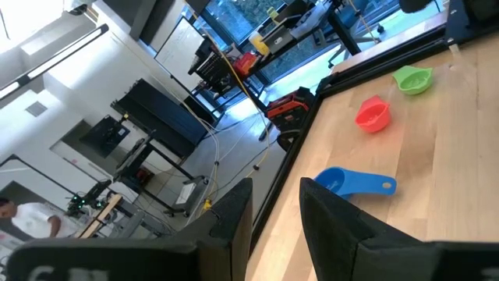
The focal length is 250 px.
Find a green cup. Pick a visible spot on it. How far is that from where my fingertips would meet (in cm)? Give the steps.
Where the fingertips would meet: pixel (275, 187), depth ≈ 11.0 cm
Green cup: pixel (412, 80), depth ≈ 46.3 cm
Ahead = object depth − fingertip depth = 46.3 − 11.0 = 35.3 cm
Right of the fingertips ≈ 28.9 cm
Down from the fingertips ≈ -13.6 cm
Distance = √(ahead² + right² + down²) = √(35.3² + 28.9² + (-13.6)²) = 47.6 cm
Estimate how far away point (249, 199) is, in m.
0.086
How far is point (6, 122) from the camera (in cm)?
360.6
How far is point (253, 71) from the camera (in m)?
2.284
